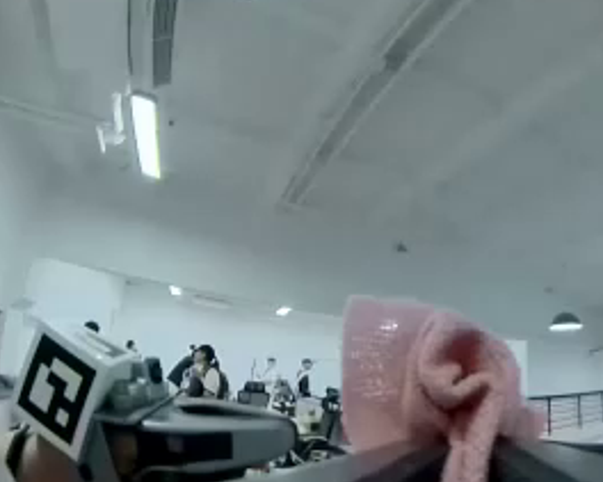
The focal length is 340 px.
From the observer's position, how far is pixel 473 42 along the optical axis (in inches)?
85.81

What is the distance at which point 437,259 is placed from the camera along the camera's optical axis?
455.6 centimetres

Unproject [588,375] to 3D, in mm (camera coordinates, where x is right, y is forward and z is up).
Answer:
(5114, 4614, -2634)

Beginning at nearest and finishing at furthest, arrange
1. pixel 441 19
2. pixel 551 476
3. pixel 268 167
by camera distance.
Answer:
pixel 551 476 < pixel 441 19 < pixel 268 167

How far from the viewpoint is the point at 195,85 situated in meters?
3.113

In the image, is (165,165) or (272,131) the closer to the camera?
(272,131)

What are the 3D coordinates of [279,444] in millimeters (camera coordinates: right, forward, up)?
(-25, 239, -141)

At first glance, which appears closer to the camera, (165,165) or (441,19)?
(441,19)

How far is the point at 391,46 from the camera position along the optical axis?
7.217 feet

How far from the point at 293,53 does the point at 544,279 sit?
4932 mm

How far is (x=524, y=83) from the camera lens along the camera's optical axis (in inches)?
90.67

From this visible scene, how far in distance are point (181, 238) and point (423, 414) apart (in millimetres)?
4613

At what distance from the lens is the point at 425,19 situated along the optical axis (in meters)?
1.935

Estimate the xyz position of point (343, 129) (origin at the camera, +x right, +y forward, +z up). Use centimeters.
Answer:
(32.9, 311.4, 99.8)

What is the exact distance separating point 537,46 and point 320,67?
1665mm

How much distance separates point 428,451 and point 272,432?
174 mm

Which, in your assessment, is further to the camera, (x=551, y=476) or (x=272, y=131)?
(x=272, y=131)

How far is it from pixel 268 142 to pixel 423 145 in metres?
1.536

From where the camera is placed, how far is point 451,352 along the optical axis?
0.315 ft

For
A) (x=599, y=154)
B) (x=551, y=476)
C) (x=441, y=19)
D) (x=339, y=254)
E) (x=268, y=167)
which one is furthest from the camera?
(x=339, y=254)

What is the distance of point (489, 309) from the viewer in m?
4.405

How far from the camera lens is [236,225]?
4.564m

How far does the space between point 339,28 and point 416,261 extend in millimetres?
3102
